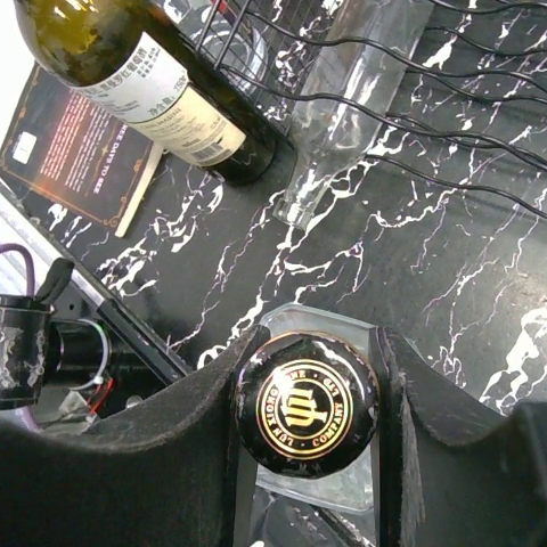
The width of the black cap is 0.029 m.
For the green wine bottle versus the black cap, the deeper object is the green wine bottle.
